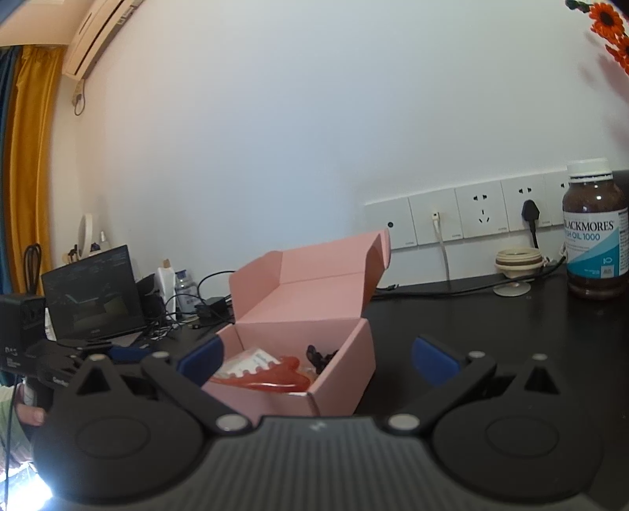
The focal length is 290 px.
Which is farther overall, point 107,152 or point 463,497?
point 107,152

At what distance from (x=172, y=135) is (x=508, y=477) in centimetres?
94.1

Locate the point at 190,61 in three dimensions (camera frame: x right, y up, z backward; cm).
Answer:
(-36.9, 60.9, -63.8)

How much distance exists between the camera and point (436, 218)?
1.496ft

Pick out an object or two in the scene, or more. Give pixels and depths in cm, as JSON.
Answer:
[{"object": "laptop", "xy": [92, 293], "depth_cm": 64.8}, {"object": "box", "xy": [342, 354], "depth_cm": 20.6}]

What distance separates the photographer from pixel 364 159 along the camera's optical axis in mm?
504

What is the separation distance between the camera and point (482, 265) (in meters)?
0.441

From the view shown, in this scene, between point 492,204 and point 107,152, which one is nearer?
point 492,204

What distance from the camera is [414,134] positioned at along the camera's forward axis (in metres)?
0.450

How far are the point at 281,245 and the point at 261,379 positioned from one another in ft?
1.336

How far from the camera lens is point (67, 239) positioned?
3.675 feet

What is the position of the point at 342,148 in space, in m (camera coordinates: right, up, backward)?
(0.050, 0.228, -0.518)

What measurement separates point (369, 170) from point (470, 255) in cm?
23.5

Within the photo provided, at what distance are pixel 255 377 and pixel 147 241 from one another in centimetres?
84.7

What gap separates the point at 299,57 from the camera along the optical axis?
503 mm

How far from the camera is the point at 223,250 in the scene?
2.363 ft

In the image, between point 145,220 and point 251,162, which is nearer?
point 251,162

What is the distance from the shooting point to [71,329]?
2.060ft
